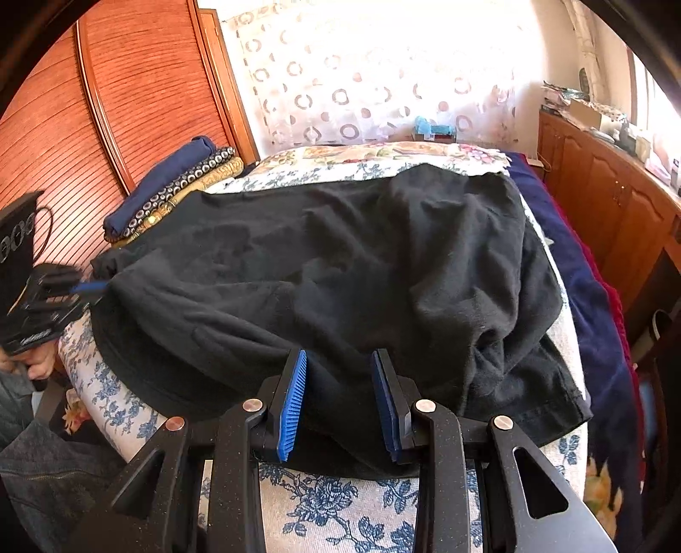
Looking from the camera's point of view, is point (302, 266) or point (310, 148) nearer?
point (302, 266)

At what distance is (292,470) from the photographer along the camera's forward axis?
0.129 meters

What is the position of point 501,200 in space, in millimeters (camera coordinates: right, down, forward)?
(173, -96, 228)

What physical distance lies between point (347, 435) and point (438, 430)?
0.066m

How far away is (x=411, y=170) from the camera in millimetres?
294

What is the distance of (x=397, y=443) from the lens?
0.066 metres

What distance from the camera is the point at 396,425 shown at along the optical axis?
71mm

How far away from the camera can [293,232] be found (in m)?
0.269

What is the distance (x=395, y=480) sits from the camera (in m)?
0.115

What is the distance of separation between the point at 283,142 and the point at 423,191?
2.247 meters

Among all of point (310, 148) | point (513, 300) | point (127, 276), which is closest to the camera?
point (513, 300)

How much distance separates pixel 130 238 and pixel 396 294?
16.58 inches

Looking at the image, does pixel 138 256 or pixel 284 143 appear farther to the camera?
pixel 284 143

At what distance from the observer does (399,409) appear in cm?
7.5

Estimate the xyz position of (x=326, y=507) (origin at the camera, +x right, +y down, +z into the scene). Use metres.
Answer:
(-0.005, 0.115, 0.109)

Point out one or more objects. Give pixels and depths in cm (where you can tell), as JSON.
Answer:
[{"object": "wooden headboard", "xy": [85, 128]}, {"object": "floral bedspread", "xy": [341, 502], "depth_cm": 11.1}]

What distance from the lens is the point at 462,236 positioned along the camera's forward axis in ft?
0.598

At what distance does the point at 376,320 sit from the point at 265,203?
27.6 centimetres
